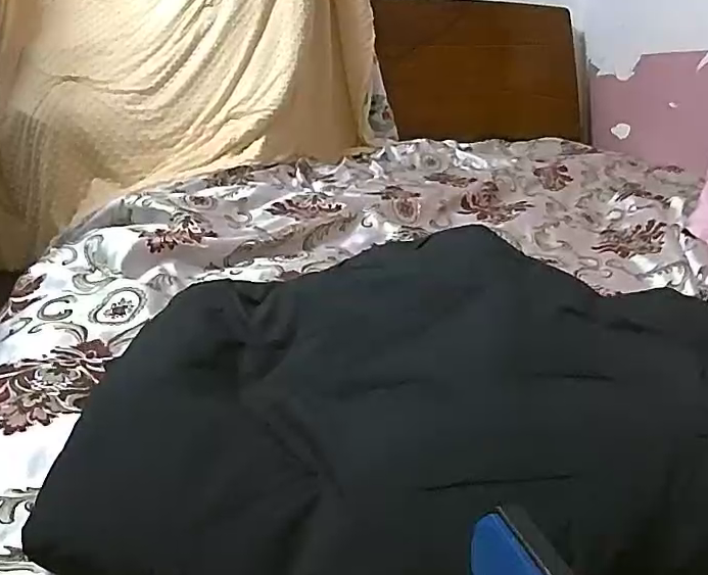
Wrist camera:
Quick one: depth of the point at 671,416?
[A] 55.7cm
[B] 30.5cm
[B]
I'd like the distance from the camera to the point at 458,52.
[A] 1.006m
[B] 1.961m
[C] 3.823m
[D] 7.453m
[B]
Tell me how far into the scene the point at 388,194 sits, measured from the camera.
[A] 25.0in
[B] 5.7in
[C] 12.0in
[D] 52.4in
[D]
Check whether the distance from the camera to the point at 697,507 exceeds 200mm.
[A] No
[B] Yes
[B]
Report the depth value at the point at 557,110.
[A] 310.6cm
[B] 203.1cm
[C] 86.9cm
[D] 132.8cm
[B]
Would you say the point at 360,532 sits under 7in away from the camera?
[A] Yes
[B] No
[B]
